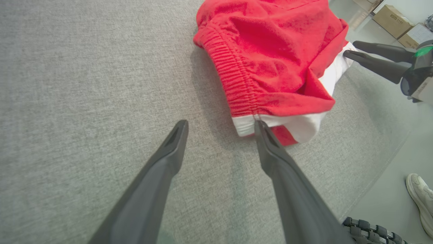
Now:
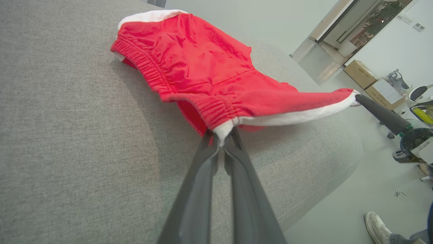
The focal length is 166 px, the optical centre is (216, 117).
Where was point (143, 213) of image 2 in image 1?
[210, 236]
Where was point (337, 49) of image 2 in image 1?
out of view
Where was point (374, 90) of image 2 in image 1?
[409, 39]
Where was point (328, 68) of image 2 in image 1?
[354, 18]
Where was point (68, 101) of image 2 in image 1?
[83, 99]
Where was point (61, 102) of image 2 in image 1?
[74, 102]
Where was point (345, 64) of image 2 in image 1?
[374, 11]
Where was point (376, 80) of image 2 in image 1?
[411, 26]
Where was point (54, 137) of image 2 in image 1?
[75, 154]
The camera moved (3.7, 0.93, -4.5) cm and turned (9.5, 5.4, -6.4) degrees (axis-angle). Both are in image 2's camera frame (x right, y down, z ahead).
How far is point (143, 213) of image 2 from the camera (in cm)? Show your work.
Match in image 1: (210, 236)
Lens distortion: small
Corrected for the turn = (210, 236) rotated by (-9.5, -5.4, 6.4) degrees = (175, 283)
Parallax in y = 283 - 213 = 70 px
Pixels from centre = 283 - 117 = 166 px
Depth = (focal length * move down - pixels from centre * move ahead) / parallax = (166 * 0.93 - 166 * (-4.5)) / 70 = (154.38 - (-747)) / 70 = 901.38 / 70 = 12.9 cm
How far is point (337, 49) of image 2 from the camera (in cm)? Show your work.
Match in image 1: out of view, so can't triangulate
Depth ~ 341.4 cm
